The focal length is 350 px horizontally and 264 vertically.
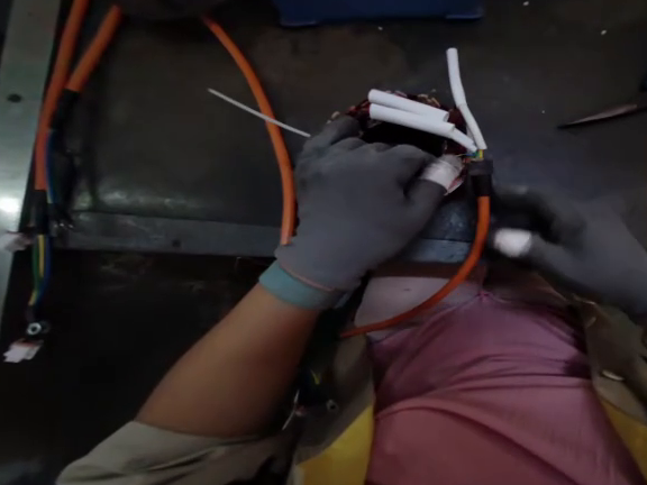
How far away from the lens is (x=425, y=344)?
349mm

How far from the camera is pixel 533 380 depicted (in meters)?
0.222

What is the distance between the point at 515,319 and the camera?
0.337 metres

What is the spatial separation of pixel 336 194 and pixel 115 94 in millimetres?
302

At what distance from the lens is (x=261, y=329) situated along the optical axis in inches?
9.80

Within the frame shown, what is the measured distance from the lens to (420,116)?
23.9 cm

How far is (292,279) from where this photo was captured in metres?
0.240

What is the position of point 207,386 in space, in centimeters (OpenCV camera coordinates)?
(-6.8, 12.0, 25.8)

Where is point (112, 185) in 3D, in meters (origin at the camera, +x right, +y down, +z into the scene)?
(-0.178, -0.068, 0.403)

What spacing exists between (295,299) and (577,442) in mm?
192

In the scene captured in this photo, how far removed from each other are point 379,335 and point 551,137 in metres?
0.337

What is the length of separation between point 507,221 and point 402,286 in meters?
0.197

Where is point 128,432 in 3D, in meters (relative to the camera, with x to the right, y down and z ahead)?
(-0.114, 0.158, 0.273)

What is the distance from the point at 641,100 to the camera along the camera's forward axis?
24.5 cm

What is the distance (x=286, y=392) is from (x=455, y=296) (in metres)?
0.240

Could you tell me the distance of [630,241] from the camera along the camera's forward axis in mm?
179

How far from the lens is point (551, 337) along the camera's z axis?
0.983 ft

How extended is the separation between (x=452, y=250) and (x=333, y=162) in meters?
0.141
